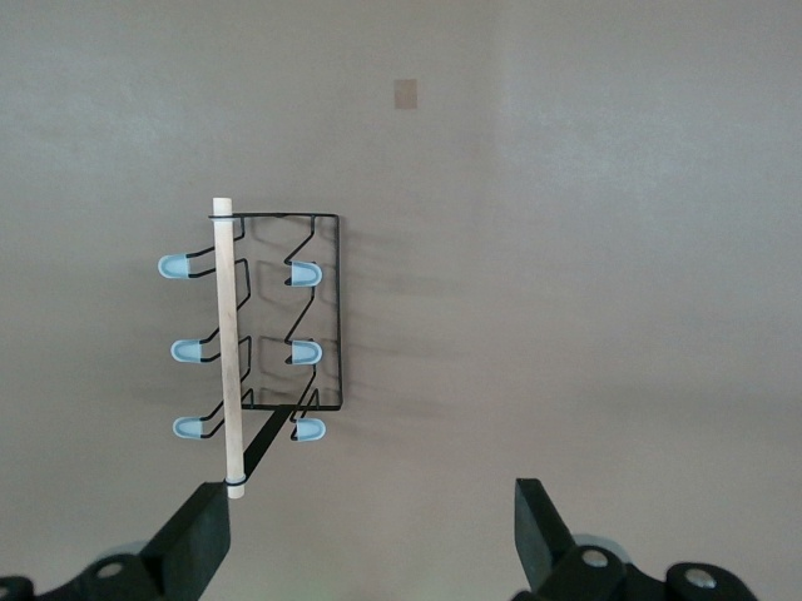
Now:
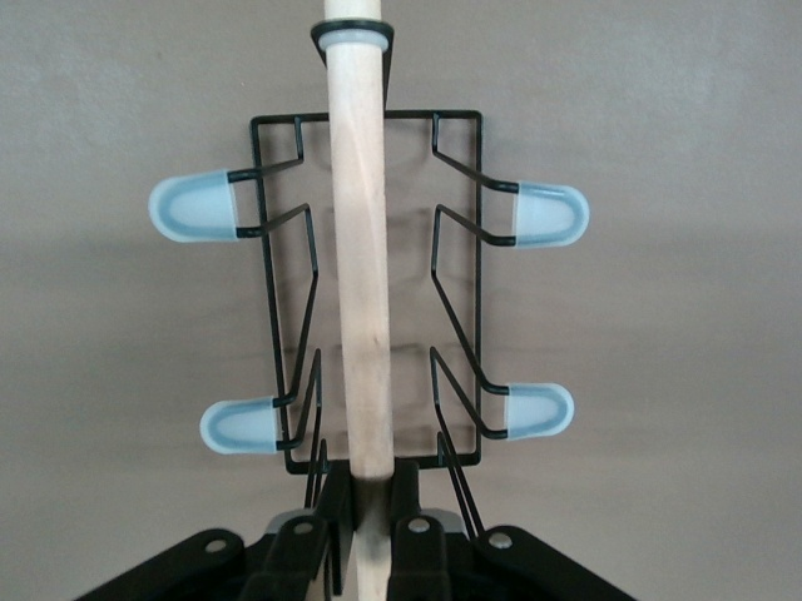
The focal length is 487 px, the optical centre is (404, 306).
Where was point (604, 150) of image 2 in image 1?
[408, 239]
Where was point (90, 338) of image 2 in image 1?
[124, 321]
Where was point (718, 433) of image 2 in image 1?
[486, 409]
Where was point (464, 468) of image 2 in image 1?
[329, 413]
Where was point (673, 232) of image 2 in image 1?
[450, 286]
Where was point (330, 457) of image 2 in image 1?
[254, 402]
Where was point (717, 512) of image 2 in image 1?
[490, 461]
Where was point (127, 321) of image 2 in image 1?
[145, 312]
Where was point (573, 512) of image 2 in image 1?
[398, 452]
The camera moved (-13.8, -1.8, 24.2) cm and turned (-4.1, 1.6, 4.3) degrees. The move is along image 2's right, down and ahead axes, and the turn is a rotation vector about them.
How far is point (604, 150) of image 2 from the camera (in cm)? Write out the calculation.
Same point in image 1: (408, 239)
Lens distortion: small
Without the rotation = (408, 239) rotated by (4.1, -1.6, -4.3) degrees = (388, 203)
Disparity in x = 388 - 604 = -216 px
Pixels from centre = 388 - 404 = -16 px
Depth = (focal length × move right - pixels from centre × move ahead) / disparity = (487 × (-13.8) - (-16) × 24.2) / (-216) = (-6720.6 - (-387.2)) / (-216) = -6333.4 / (-216) = 29.3 cm
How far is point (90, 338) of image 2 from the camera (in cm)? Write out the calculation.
Same point in image 1: (124, 321)
Lens distortion: small
Without the rotation = (124, 321) rotated by (4.1, -1.6, -4.3) degrees = (107, 308)
Disparity in y = 308 - 338 = -30 px
Pixels from centre = 308 - 306 = 2 px
Depth = (focal length × move down - pixels from centre × move ahead) / disparity = (487 × (-1.8) - 2 × 24.2) / (-30) = (-876.6 - 48.4) / (-30) = -925 / (-30) = 30.8 cm
